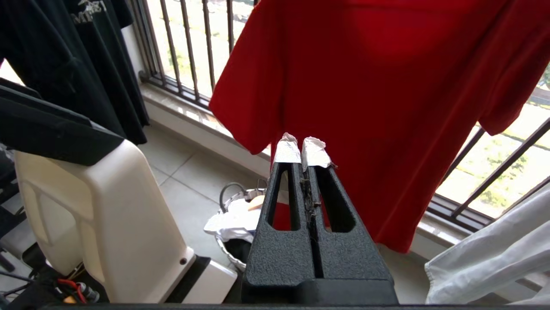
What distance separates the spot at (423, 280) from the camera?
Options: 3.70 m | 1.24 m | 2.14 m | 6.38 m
1.24 m
